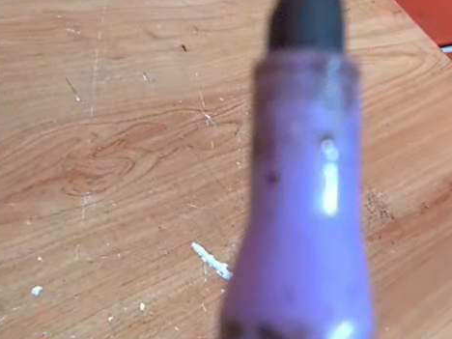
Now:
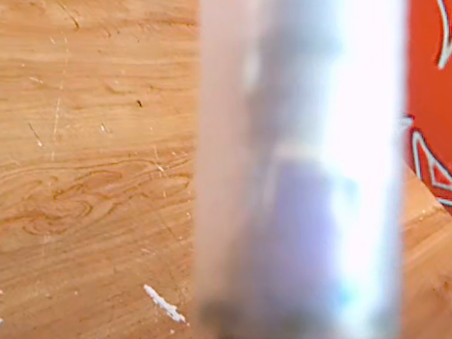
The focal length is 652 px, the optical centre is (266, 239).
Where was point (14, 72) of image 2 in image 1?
[50, 25]
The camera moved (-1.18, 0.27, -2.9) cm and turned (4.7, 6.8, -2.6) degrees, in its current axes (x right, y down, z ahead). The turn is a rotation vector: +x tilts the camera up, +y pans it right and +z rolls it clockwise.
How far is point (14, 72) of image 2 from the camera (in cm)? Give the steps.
In image 1: (50, 25)
Lens distortion: small, but non-square pixels can throw off triangulation
Estimated depth ≈ 40.4 cm
